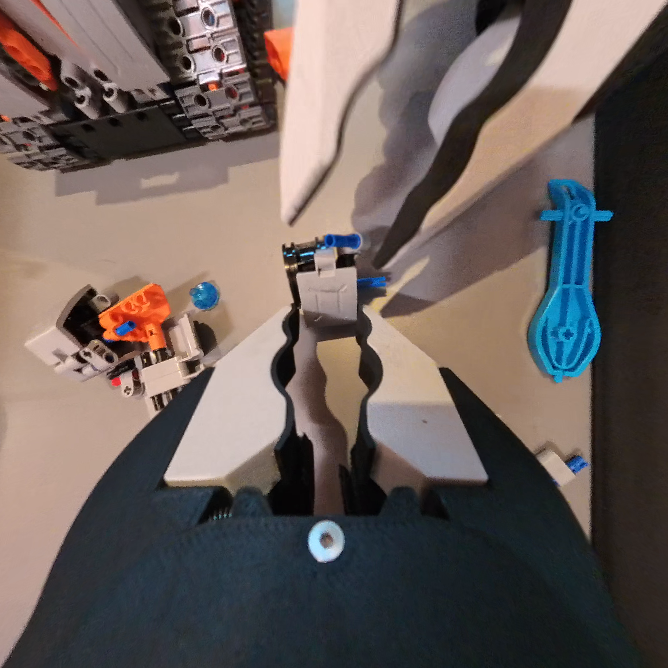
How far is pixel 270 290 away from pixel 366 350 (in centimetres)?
8.5

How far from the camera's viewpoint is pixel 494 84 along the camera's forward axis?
3.21 inches

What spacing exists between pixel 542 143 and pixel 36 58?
0.208 metres

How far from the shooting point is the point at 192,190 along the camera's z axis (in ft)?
0.591

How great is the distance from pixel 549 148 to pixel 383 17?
13.8cm

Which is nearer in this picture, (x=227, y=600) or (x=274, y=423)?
(x=227, y=600)

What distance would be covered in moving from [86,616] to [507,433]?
0.280 ft

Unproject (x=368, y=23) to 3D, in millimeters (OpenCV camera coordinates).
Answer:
(7, -65, 63)

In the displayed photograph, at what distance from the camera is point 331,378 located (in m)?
0.157

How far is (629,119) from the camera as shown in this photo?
137 millimetres

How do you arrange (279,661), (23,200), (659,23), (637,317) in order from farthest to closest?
(23,200) > (637,317) > (659,23) > (279,661)

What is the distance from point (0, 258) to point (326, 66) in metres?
0.257

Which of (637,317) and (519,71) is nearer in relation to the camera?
(519,71)

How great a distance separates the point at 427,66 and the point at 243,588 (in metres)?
0.234

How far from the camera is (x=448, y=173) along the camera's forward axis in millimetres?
90

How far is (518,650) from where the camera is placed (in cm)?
3.8

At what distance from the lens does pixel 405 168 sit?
0.163 metres

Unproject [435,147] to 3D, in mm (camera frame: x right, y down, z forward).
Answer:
(55, -100, 162)

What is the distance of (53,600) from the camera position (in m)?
0.045

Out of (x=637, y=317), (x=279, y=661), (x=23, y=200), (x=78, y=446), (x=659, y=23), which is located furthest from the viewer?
(x=23, y=200)

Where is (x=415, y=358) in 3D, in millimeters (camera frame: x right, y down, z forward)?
(27, 8, 97)

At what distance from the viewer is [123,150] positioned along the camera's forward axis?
17.5cm

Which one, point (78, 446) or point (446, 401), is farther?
point (78, 446)
